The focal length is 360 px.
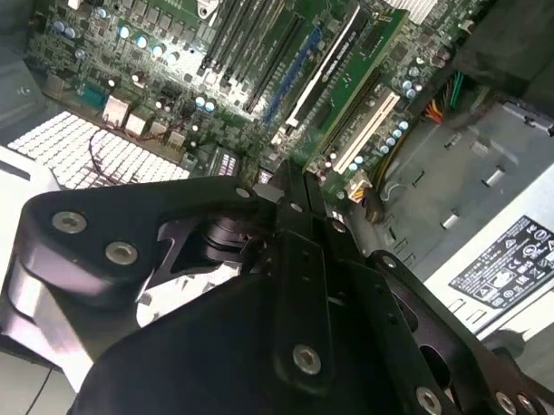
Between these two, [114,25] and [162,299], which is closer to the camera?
[114,25]

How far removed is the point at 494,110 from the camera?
24.9 centimetres

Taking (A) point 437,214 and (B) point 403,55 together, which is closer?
(A) point 437,214

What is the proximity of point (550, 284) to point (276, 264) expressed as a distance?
0.765ft

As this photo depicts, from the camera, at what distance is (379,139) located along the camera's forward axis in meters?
0.338

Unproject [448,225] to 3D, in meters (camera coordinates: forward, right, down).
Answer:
(0.242, 0.115, 0.012)

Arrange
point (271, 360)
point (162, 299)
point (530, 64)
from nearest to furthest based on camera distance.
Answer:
point (271, 360), point (530, 64), point (162, 299)

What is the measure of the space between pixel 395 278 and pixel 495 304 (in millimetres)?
179

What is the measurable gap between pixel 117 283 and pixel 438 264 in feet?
0.712

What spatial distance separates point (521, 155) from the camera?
21.4 cm

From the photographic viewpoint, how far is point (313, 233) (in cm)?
12.8

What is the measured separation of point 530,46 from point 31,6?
0.353m

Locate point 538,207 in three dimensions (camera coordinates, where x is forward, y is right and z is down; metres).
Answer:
(0.207, 0.151, 0.000)

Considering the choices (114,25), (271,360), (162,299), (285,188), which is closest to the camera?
(271,360)

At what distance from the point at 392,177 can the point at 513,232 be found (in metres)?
0.130

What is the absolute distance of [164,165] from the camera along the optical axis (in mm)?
301

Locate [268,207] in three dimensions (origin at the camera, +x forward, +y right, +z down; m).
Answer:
(0.126, -0.003, 0.000)

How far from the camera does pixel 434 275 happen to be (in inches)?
9.27

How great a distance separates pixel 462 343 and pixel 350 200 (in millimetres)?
282

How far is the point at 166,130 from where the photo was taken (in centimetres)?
31.9

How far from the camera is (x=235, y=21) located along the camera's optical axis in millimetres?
284

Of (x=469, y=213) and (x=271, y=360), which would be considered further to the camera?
(x=469, y=213)

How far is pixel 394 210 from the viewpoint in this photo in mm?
305
